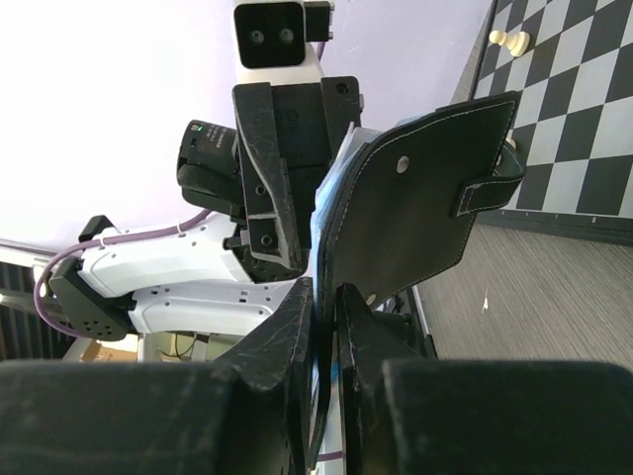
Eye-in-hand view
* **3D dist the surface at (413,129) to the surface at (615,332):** 19.2 centimetres
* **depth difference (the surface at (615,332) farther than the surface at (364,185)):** 10.0 centimetres
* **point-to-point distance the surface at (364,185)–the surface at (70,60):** 69.7 centimetres
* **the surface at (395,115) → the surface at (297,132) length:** 47.6 centimetres
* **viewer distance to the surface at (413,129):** 14.2 centimetres
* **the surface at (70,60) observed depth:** 65.9 centimetres
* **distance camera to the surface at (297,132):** 24.8 centimetres
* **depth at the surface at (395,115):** 68.3 centimetres
